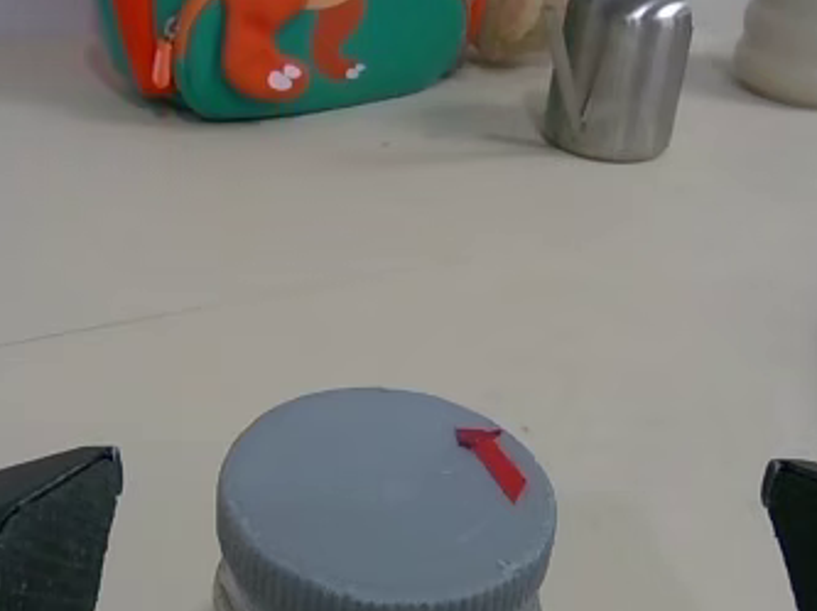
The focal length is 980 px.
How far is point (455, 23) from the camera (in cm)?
57.9
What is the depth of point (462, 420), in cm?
13.9
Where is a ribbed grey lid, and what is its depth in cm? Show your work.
Pixel: (369, 533)
Edge pixels: (217, 520), (555, 520)
Size in the image = 555 - 217 = 338 px
Actual size ≈ 4.3 cm
Depth = focal length × actual size / size in the image = 980 × 4.3 / 338 = 12.5 cm
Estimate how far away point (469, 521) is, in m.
0.122
